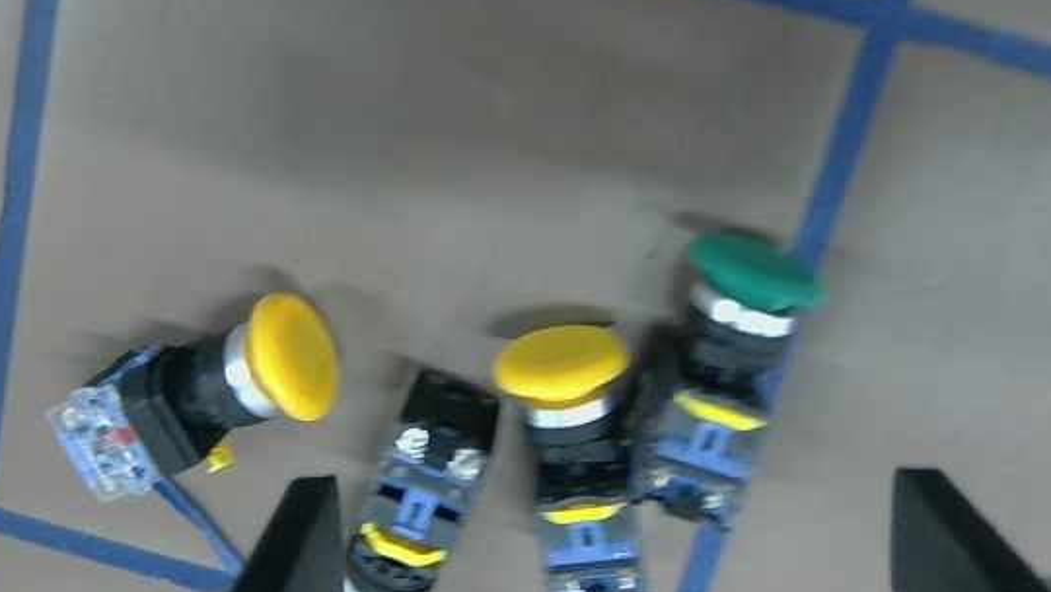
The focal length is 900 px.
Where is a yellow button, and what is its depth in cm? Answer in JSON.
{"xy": [292, 359], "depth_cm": 25.8}
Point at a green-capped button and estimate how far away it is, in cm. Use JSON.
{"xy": [769, 281], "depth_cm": 24.0}
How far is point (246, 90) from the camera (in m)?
0.27
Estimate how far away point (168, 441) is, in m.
0.26
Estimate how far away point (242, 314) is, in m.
0.28
